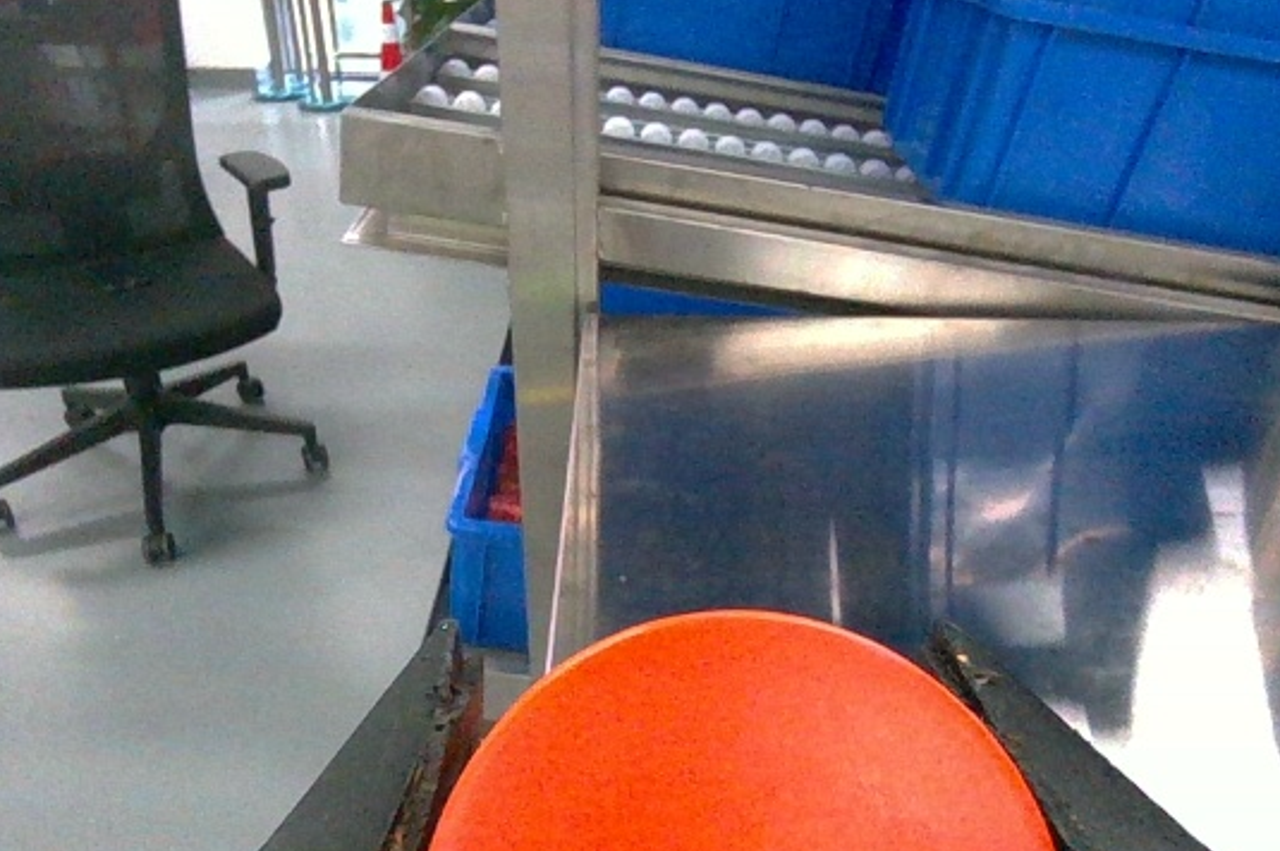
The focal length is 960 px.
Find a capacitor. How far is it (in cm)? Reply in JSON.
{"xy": [750, 821], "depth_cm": 6.5}
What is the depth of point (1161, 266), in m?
0.749
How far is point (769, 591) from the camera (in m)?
0.447
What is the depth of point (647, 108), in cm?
104.1
